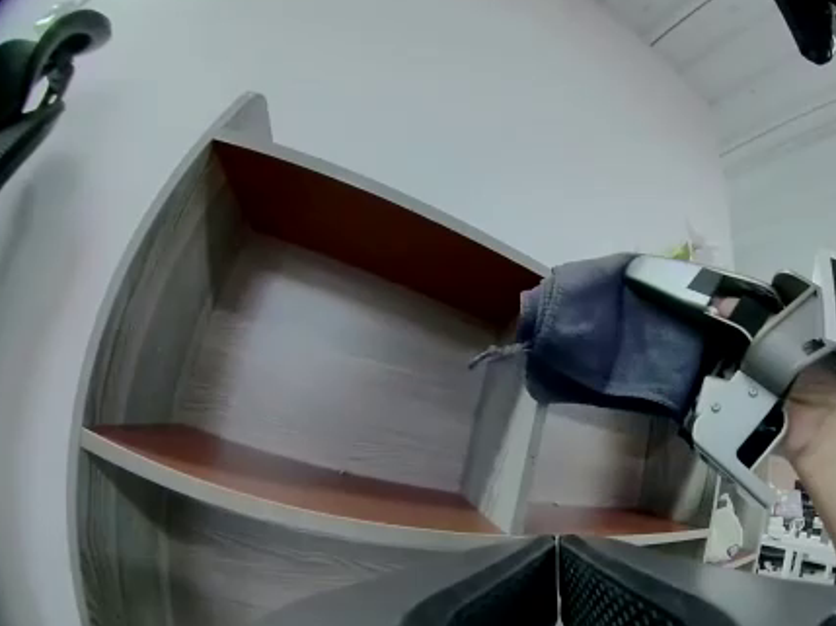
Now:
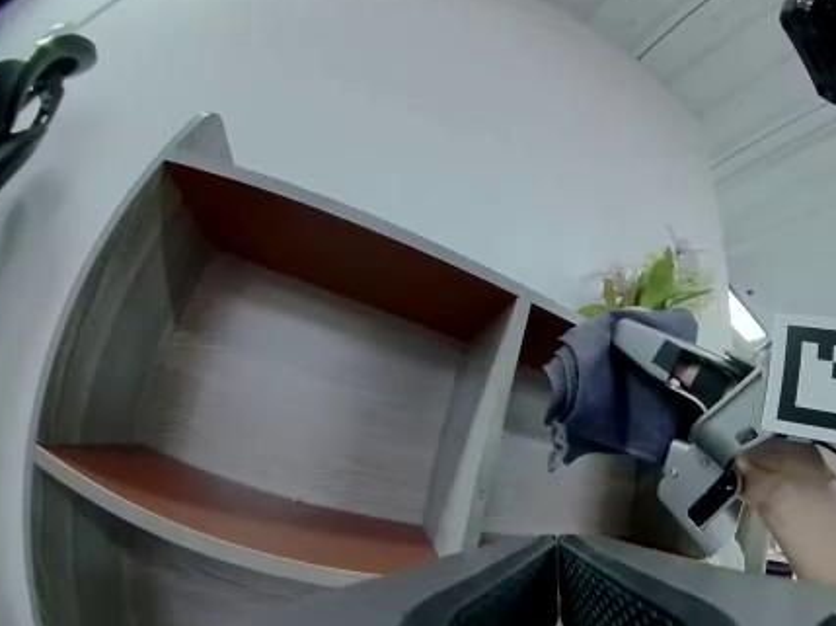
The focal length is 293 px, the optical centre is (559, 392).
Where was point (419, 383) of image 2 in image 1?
[455, 361]
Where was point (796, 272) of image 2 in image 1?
[800, 261]
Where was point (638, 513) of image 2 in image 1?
[647, 487]
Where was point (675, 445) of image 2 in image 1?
moved
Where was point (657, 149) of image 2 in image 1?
[671, 136]
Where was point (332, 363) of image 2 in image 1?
[372, 341]
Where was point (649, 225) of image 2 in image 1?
[663, 213]
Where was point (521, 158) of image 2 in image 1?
[544, 144]
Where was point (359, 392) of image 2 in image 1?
[398, 369]
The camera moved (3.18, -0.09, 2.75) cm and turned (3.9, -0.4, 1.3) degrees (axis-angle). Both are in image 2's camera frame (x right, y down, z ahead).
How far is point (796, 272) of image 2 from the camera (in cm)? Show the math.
Match in image 1: (800, 261)
Lens distortion: too large to triangulate
Estimated depth ≈ 182.0 cm
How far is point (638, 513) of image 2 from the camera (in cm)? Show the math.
Match in image 1: (647, 487)
Lens distortion: small
With the camera's turn undone = (647, 487) rotated by (-3.9, 0.4, -1.3) degrees = (654, 508)
Shift in x = 654 − 638 = 16 px
Pixels from centre = 654 − 559 = 95 px
Depth = (focal length × move right − pixels from centre × move ahead) / shift = (293 × 3.18 − 95 × 2.75) / 16 = (931.74 − 261.25) / 16 = 670.49 / 16 = 41.9 cm
